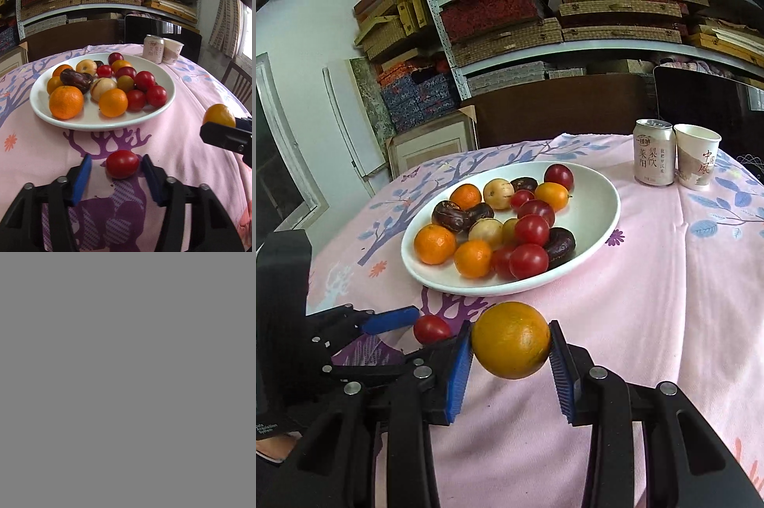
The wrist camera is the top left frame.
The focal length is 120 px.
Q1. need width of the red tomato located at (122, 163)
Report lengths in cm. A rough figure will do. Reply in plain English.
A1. The breadth of the red tomato located at (122, 163) is about 3 cm.

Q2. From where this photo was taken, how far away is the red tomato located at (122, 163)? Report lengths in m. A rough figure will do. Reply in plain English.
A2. The camera sees the red tomato located at (122, 163) at a depth of 0.10 m.

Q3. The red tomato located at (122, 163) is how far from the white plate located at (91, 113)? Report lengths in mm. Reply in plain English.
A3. As the crow flies, the white plate located at (91, 113) to the red tomato located at (122, 163) is 88 mm.

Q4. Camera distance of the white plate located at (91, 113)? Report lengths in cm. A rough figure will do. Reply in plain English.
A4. In this image, the depth of the white plate located at (91, 113) is roughly 16 cm.

